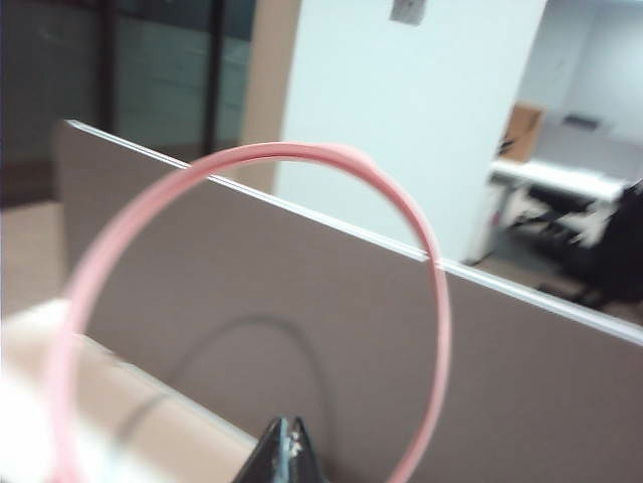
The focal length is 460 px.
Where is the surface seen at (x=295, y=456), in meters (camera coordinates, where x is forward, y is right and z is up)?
(0.084, -0.006, -0.040)

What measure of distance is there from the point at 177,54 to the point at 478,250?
271.8 centimetres

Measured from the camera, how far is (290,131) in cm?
178.7

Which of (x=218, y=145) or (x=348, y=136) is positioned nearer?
(x=348, y=136)

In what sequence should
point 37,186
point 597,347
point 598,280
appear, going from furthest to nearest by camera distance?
point 37,186 > point 598,280 > point 597,347

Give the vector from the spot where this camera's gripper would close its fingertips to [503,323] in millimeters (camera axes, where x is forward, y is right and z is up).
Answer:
(290, 157, -33)

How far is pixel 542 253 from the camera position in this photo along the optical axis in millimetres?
2802

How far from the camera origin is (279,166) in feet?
6.046

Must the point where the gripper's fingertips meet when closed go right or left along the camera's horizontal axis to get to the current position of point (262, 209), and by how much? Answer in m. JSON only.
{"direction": "left", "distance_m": 0.058}

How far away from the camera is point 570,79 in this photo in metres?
5.081

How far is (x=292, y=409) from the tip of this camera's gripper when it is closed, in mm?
477

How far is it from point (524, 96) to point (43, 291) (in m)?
5.307

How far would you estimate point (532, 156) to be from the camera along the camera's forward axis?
3703 millimetres

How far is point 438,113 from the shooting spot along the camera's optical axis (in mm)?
1908

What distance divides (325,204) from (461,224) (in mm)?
685

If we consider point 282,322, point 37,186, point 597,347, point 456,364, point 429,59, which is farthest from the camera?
point 37,186

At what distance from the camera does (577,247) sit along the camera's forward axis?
101.95 inches

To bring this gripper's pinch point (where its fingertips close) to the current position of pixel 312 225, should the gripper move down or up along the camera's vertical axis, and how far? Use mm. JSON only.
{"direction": "up", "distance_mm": 51}

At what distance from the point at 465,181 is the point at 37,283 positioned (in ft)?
6.651

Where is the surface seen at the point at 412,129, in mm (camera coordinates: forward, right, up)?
(1907, 355, 462)

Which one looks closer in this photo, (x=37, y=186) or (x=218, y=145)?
(x=37, y=186)

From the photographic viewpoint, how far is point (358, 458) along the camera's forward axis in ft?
1.693

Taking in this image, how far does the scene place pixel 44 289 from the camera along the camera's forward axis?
2.103m

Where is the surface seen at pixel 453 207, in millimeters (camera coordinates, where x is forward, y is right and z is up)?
(2115, 584, 149)

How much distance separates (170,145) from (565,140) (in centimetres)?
315.5

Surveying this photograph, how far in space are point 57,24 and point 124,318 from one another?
2812 mm

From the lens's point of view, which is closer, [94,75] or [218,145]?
[94,75]
